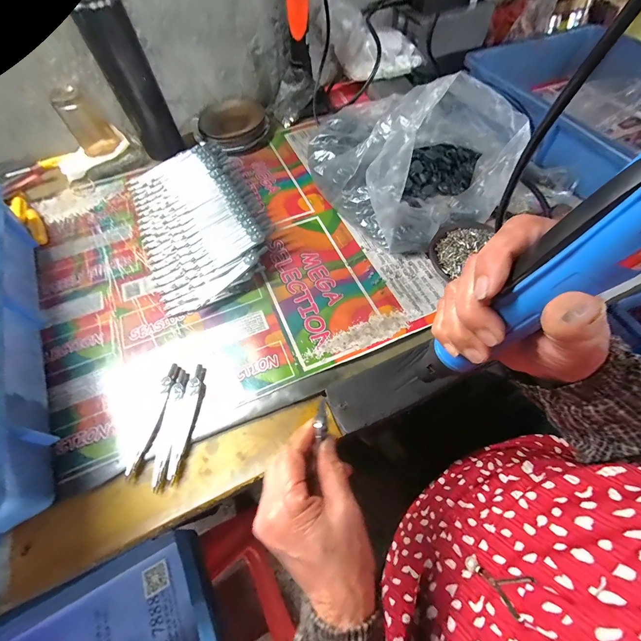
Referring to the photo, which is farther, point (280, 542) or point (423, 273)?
point (423, 273)

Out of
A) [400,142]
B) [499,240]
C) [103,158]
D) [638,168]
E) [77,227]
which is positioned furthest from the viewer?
[103,158]

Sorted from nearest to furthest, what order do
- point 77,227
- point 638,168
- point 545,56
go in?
point 638,168
point 77,227
point 545,56

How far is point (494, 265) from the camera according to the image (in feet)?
0.483

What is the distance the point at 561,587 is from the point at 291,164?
22.77 inches

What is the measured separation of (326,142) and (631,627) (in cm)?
55.2

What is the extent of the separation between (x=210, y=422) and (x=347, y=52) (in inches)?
26.36

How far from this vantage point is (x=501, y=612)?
18.9cm

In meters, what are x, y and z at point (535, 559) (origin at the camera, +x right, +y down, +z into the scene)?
(0.148, 0.165, 0.198)

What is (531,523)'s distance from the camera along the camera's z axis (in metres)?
0.219

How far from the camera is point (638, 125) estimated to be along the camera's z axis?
0.505 meters

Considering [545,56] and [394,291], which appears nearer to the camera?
[394,291]

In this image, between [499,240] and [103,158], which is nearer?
[499,240]

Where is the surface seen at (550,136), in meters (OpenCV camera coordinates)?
(0.338, -0.269, 0.435)

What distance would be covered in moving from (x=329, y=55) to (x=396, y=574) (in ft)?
2.762

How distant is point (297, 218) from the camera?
0.438m

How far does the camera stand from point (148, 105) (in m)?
0.470

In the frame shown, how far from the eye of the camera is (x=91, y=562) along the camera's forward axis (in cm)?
24.7

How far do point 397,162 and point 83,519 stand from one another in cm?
49.5

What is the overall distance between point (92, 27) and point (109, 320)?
14.93 inches

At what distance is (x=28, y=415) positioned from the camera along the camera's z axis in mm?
267

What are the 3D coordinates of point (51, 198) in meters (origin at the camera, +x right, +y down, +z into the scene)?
(-0.434, -0.197, 0.485)

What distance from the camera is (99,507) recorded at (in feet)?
0.850
